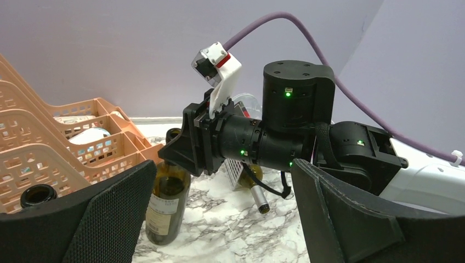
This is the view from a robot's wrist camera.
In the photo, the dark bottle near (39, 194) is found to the left of the gripper.
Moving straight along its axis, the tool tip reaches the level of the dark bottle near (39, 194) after 27 mm.
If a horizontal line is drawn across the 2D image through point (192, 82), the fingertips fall below it.
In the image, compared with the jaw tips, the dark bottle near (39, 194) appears lower.
